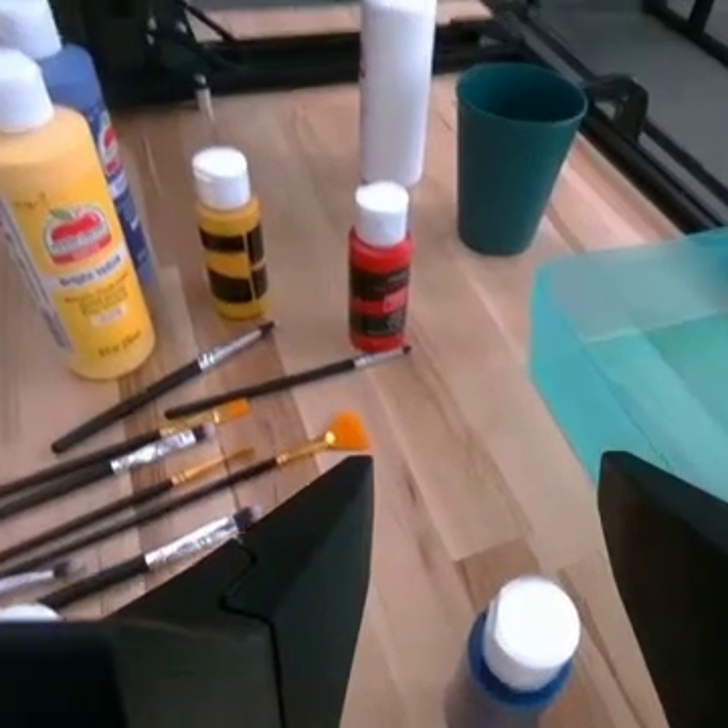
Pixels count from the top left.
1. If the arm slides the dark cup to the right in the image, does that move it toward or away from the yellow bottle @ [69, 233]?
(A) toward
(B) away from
B
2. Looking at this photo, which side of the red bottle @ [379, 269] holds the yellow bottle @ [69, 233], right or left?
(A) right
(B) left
B
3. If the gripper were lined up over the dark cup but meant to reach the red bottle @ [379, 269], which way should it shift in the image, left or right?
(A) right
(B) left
B
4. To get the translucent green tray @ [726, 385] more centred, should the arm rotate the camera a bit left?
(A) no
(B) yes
A
